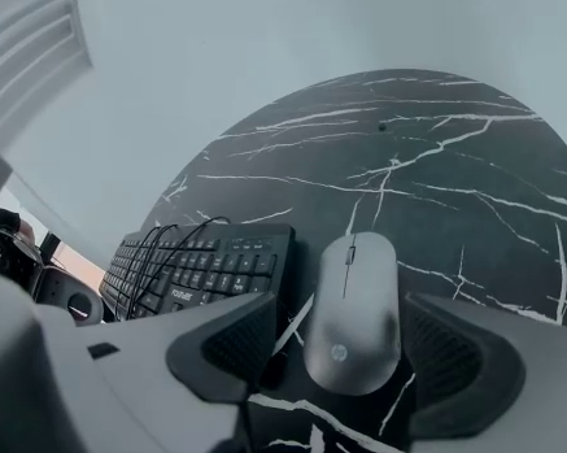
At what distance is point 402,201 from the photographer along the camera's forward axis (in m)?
0.163

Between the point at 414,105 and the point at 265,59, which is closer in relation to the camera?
the point at 414,105

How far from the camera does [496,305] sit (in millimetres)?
80

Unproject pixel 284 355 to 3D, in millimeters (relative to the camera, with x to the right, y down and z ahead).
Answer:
(-3, 100, 144)

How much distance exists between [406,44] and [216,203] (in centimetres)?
57.8

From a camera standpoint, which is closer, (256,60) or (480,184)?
(480,184)

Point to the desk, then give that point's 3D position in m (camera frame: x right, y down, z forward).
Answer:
(459, 170), at (0.177, -0.053, 0.142)

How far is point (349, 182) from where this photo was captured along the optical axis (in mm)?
214

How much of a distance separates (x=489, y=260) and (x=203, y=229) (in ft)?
0.998

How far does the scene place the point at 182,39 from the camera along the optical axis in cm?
57.2

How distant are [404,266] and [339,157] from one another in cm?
17.5

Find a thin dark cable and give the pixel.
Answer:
[174, 255]

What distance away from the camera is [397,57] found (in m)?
0.336

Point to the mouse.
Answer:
(353, 312)

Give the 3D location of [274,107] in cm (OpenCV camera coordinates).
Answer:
(-4.3, -37.1, 55.7)

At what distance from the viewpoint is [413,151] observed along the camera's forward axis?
18.8 cm

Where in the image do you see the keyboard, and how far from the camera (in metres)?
(204,271), 0.210 metres

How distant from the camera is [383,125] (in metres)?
0.244

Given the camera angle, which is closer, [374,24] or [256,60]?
[374,24]

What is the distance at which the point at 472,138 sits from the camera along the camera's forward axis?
0.485 ft

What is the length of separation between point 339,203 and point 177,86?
110.3 cm
